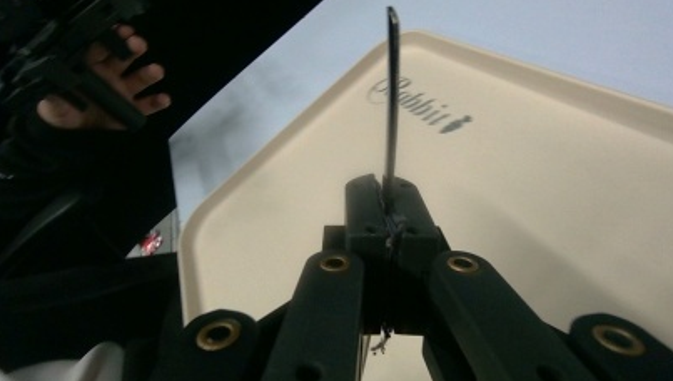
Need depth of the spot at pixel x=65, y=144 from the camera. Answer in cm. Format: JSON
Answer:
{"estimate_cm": 37.7}
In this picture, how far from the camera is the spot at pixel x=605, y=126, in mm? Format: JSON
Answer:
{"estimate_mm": 169}
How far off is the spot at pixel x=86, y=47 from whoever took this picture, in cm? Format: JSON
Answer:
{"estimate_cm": 33.0}
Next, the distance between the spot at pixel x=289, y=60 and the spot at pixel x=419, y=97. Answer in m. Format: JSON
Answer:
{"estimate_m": 0.222}
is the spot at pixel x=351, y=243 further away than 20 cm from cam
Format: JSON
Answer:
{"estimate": false}
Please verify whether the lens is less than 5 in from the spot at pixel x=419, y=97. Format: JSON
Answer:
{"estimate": false}
